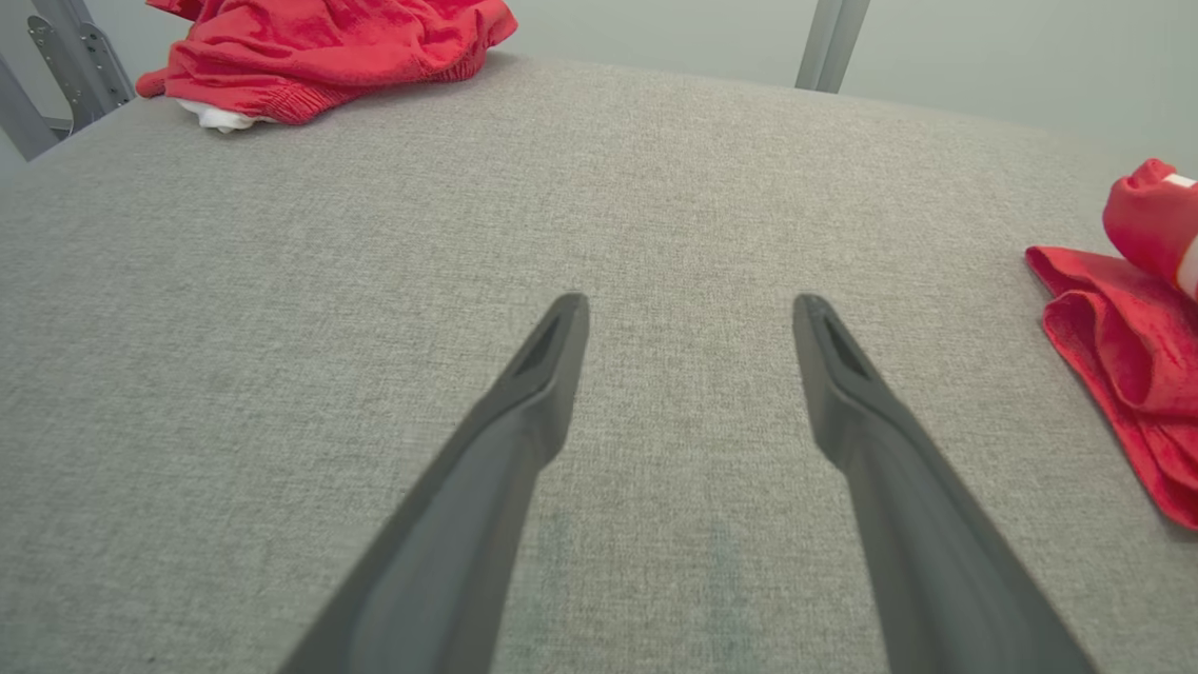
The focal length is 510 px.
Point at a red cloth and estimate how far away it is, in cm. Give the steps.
Position in the image: (320, 28)
Edges: (148, 2), (481, 66)
Size in pixels = √((481 - 148)² + (66 - 2)²) = 339 px
Real size ≈ 21.5 cm
Distance from the camera = focal length · real size / size in pixels = 510 · 21.5 / 339 = 32.3 cm
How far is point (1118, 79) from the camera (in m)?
0.723
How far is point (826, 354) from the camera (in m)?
0.087
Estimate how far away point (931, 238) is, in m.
0.262
